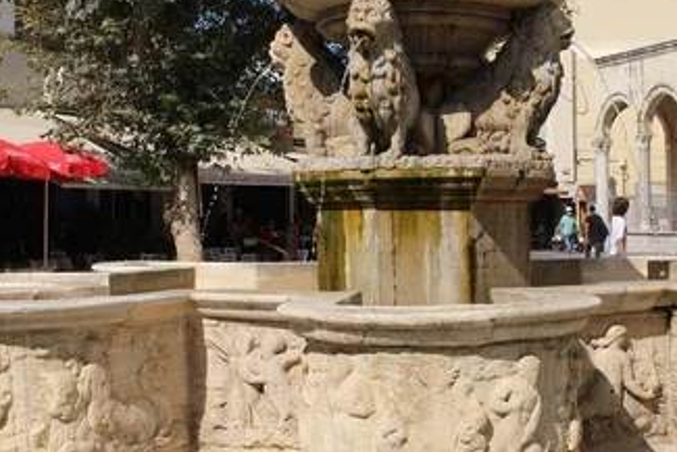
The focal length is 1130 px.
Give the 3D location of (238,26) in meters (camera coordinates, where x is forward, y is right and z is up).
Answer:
(15.63, -1.37, 2.75)

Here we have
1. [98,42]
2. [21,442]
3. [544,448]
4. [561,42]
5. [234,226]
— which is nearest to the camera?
[544,448]

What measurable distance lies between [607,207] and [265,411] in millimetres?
31956

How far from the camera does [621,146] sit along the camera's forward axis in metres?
40.9

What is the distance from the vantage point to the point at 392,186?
5.70 meters

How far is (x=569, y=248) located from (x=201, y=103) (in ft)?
54.9

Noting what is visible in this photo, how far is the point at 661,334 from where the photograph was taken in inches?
221

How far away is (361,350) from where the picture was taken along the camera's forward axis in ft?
14.1

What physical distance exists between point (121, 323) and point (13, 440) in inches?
27.3

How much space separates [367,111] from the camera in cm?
584

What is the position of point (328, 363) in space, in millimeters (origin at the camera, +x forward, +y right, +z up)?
(4413, -39, -532)

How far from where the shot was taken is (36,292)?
618 centimetres

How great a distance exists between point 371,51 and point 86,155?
455 inches

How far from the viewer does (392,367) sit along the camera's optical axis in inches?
167

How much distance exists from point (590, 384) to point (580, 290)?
46 cm

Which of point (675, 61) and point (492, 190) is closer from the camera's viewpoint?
point (492, 190)

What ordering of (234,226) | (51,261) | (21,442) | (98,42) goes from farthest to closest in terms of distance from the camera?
(234,226) → (51,261) → (98,42) → (21,442)

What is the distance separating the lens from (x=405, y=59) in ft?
19.4

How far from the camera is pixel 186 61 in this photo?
49.5 ft

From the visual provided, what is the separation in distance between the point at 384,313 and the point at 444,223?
163cm

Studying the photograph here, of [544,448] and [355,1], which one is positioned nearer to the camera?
[544,448]

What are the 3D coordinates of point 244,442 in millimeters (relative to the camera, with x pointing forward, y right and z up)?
(5661, -459, -1069)

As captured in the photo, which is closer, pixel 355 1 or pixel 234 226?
pixel 355 1
